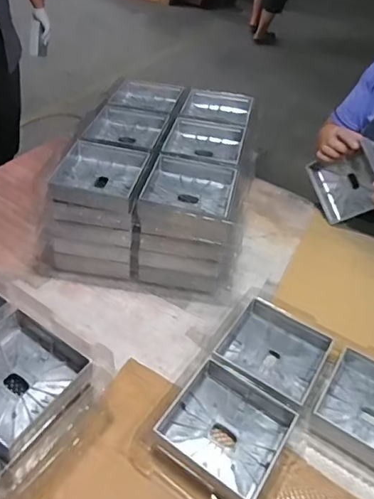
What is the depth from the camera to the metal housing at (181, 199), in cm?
82.2
